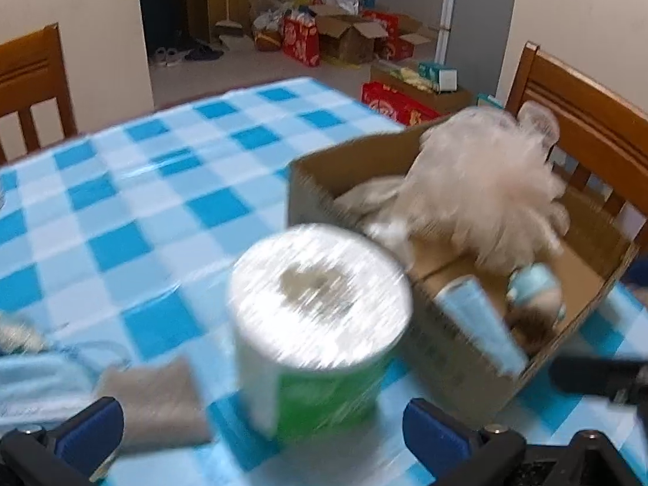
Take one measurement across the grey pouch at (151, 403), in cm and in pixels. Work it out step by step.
Actual span ~ 5.5 cm
Opposite edges: (146, 366), (158, 448)
Span in the image = sqrt((158 - 146)**2 + (448 - 366)**2) = 83 px
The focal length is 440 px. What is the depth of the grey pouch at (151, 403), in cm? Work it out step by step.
Depth = focal length * actual span / span in the image = 440 * 5.5 / 83 = 29.2 cm
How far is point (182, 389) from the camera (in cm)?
28.6
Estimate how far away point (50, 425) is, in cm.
27.0
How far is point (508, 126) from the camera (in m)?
0.315
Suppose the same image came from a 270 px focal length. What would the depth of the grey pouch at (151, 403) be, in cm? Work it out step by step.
Depth = focal length * actual span / span in the image = 270 * 5.5 / 83 = 17.9 cm
